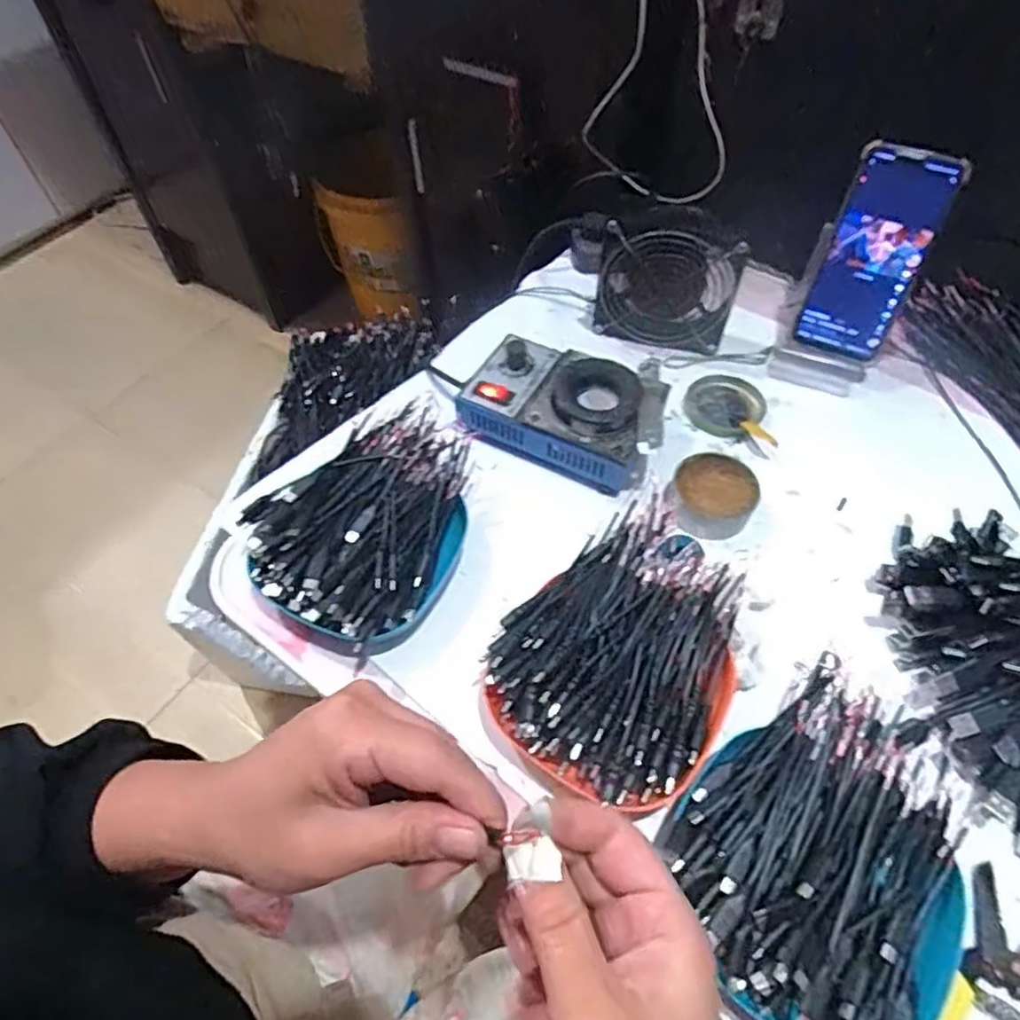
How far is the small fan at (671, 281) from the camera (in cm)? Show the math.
Opposite edges: (601, 257), (739, 285)
True span parallel to the image plane ≈ 12.7 cm
Span in the image = √((739 - 601)² + (285 - 257)²) = 141 px
Focal length ≈ 660 px
Distance from the camera = focal length × true span / span in the image = 660 × 12.7 / 141 = 59.4 cm
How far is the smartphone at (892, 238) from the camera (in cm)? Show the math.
Opposite edges: (921, 148), (838, 356)
True span parallel to the image plane ≈ 19.2 cm
Span in the image = √((921 - 838)² + (356 - 148)²) = 224 px
Distance from the camera = focal length × true span / span in the image = 660 × 19.2 / 224 = 56.6 cm
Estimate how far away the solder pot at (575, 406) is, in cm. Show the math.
Opposite edges: (460, 389), (644, 468)
True span parallel to the image plane ≈ 16.5 cm
Span in the image = √((644 - 460)² + (468 - 389)²) = 200 px
Distance from the camera = focal length × true span / span in the image = 660 × 16.5 / 200 = 54.5 cm
